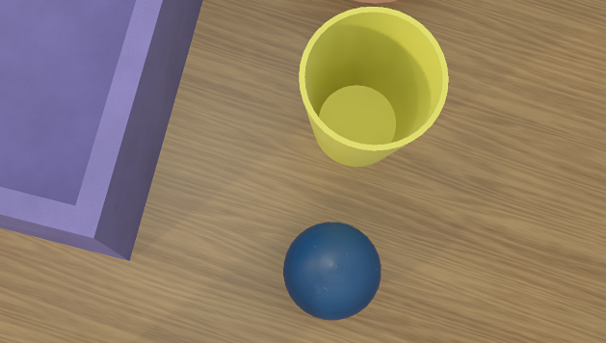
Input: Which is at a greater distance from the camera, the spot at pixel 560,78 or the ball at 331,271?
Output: the spot at pixel 560,78
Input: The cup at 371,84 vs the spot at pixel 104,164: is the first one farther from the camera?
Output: yes
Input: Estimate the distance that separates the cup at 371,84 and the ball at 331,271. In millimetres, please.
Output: 133 mm
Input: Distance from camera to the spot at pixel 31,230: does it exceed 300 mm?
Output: yes
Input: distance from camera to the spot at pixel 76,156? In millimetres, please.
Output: 595 mm
